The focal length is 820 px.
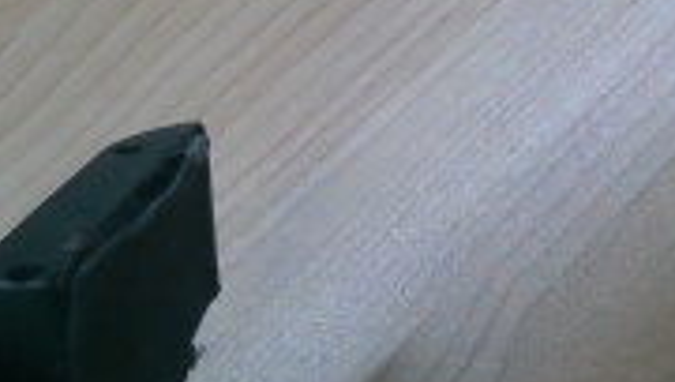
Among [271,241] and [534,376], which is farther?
[271,241]

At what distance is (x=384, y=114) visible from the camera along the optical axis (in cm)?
14.6

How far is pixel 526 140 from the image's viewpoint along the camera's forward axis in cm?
13.5

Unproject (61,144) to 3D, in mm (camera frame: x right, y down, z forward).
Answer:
(-52, -9, 163)

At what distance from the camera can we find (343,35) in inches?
6.14

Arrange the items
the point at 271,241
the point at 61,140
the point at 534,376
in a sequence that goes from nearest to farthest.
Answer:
the point at 534,376 → the point at 271,241 → the point at 61,140

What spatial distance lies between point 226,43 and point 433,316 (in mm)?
71

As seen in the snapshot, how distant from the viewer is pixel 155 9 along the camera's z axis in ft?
0.565

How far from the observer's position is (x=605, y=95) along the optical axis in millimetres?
135

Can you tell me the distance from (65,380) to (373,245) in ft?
0.230

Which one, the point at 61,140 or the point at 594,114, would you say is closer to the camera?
the point at 594,114

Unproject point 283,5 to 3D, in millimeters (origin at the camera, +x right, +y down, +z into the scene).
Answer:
(-11, -37, 163)

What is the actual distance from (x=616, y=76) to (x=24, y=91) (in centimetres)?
11.7

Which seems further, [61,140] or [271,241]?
[61,140]

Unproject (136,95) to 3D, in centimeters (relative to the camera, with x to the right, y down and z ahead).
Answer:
(-3.9, -1.9, 16.3)

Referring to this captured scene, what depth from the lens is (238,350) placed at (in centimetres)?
13.4

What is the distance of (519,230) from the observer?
12.9 centimetres

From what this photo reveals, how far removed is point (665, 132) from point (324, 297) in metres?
0.062

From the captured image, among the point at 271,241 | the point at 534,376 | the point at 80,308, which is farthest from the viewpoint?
the point at 271,241

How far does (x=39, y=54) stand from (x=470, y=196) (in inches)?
3.86

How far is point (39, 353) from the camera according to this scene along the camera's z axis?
71 mm

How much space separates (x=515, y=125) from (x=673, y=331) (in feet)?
0.140

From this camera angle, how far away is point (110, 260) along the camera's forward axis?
0.252 ft
